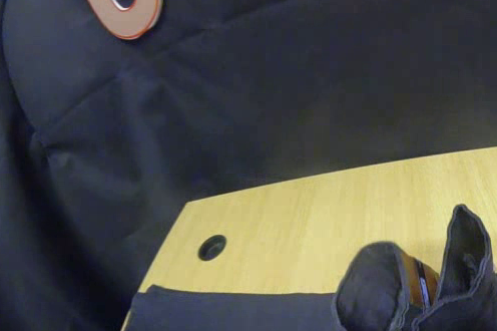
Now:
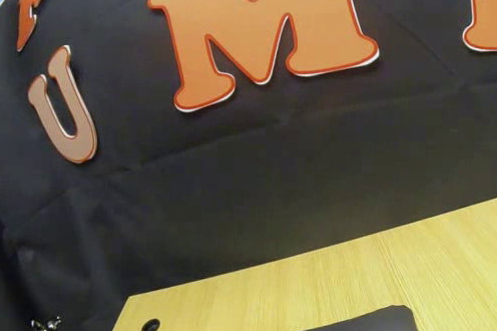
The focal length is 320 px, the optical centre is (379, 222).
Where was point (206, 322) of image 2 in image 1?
[299, 244]
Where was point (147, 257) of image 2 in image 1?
[220, 151]
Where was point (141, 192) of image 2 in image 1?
[221, 59]
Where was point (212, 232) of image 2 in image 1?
[323, 117]
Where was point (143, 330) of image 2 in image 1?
[201, 252]
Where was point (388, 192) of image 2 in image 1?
out of view
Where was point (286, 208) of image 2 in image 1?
[441, 90]
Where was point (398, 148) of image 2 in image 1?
out of view
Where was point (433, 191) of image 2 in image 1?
out of view
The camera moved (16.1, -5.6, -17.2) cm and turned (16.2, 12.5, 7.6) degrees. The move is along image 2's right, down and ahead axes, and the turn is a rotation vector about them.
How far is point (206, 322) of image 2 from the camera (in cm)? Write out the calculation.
In image 1: (299, 244)
Lens distortion: too large to triangulate
Depth ≈ 54.5 cm
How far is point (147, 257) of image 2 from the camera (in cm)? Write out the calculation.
In image 1: (220, 151)
Lens distortion: too large to triangulate
Depth ≈ 62.7 cm
